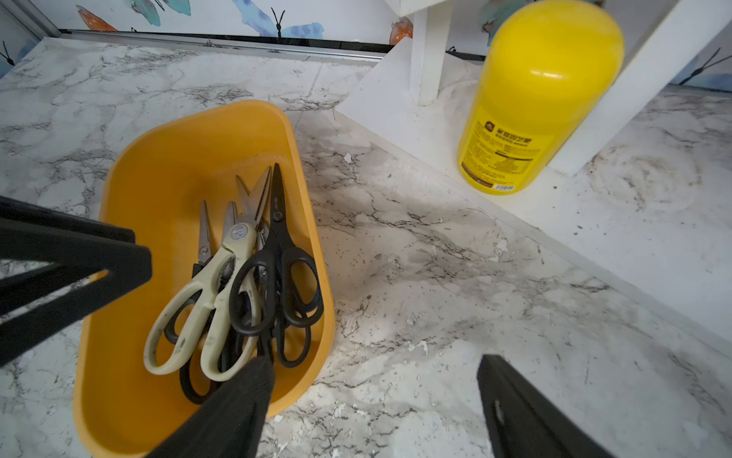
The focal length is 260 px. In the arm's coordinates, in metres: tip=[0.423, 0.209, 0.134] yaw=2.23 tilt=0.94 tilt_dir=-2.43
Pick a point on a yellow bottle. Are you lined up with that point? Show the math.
Yellow bottle: pixel (557, 50)
Spot straight below the gripper: (378, 370)
Gap right in the image ≈ 0.104 m
Gap up in the image ≈ 0.147 m
Image right, in the arm's axes = (cos(yaw), sin(yaw)) = (cos(2.23), sin(2.23)) = (-0.612, 0.790)
Image up, in the arm's axes = (-sin(yaw), cos(yaw)) = (-0.790, -0.612)
Move = gap right × image right + gap up × image up = 0.104 × (-0.612, 0.790) + 0.147 × (-0.790, -0.612) = (-0.180, -0.008) m
Target = tip + move = (0.423, 0.209) + (-0.180, -0.008) = (0.243, 0.201) m
Distance to move = √((-0.180)² + (-0.008)²) = 0.180 m
Lined up (within 0.02 m)? 0.180 ≥ 0.02, so no
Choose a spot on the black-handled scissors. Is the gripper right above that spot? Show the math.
Black-handled scissors: pixel (286, 310)
Spot straight below the gripper: (378, 370)
Gap right in the image ≈ -0.067 m
Gap up in the image ≈ 0.037 m
Image right, in the arm's axes = (cos(yaw), sin(yaw)) = (cos(2.23), sin(2.23)) = (-0.612, 0.790)
Image up, in the arm's axes = (-sin(yaw), cos(yaw)) = (-0.790, -0.612)
Move = gap right × image right + gap up × image up = -0.067 × (-0.612, 0.790) + 0.037 × (-0.790, -0.612) = (0.012, -0.076) m
Target = tip + move = (0.423, 0.209) + (0.012, -0.076) = (0.435, 0.133) m
Distance to move = √(0.012² + (-0.076)²) = 0.077 m
Lined up (within 0.02 m)? 0.077 ≥ 0.02, so no
